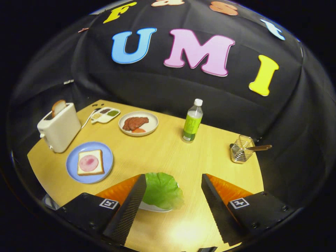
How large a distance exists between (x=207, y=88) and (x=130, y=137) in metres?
0.497

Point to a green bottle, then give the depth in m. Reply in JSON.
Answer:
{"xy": [192, 121], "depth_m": 0.438}

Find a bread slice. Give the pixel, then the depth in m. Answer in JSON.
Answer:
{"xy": [99, 168], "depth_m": 0.299}

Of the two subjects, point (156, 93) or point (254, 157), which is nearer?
point (254, 157)

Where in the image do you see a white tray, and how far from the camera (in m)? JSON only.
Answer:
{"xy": [153, 207], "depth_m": 0.227}

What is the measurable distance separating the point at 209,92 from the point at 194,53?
0.881 feet

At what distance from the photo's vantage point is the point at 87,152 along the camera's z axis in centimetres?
33.9

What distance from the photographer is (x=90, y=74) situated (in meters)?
0.731

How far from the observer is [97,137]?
460 mm

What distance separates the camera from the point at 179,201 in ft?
0.836

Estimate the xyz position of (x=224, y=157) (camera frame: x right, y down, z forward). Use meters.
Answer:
(0.243, 0.156, 0.440)

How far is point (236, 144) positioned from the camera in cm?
42.1

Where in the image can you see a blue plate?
[72, 164]

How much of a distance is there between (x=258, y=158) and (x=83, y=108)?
56.10 inches

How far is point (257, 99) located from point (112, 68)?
989 mm

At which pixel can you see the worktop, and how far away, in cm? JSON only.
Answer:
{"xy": [166, 157], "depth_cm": 41.8}

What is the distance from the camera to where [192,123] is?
0.441 m

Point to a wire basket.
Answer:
[241, 150]

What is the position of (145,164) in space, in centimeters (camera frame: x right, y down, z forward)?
(-8.2, 15.3, 38.1)

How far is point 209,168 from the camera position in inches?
14.99

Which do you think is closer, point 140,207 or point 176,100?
point 140,207

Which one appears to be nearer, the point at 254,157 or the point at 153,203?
the point at 153,203

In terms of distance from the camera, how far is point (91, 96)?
34.91 inches
